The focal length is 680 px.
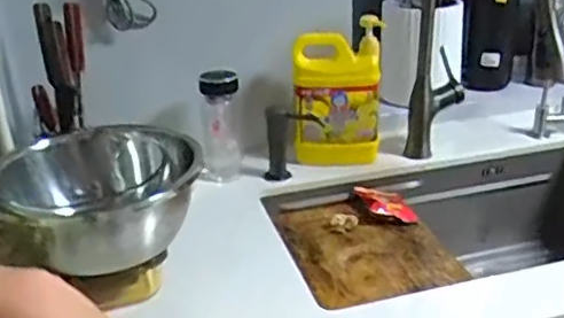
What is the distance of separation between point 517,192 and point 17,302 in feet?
3.788

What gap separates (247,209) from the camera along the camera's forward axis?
3.445ft

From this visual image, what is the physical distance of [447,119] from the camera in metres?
1.323

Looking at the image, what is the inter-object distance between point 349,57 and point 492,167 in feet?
1.131

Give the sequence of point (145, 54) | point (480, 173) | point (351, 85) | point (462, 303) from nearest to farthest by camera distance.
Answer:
point (462, 303), point (351, 85), point (480, 173), point (145, 54)

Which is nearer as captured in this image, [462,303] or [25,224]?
[25,224]

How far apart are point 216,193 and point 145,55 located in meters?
0.399

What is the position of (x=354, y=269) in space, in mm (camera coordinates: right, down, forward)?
(106, 160, 978)

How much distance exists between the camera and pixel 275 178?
114.5 centimetres

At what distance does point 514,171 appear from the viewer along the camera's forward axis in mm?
1236

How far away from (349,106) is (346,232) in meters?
0.214

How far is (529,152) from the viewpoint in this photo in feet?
4.026

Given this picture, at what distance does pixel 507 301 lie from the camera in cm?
85.2

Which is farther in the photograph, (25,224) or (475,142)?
(475,142)

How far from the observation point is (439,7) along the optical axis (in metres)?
1.257

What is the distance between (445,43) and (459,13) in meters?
0.064

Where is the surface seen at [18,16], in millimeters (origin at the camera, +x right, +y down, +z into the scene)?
(-389, -210, 1030)

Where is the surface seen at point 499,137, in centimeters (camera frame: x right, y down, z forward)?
(42.8, -4.3, 131.6)

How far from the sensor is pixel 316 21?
4.018 feet

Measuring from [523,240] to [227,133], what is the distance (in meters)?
0.607

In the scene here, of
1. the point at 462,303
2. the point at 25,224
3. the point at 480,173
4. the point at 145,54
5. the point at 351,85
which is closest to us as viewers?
the point at 25,224

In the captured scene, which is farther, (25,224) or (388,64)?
(388,64)

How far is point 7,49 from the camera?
1022 millimetres
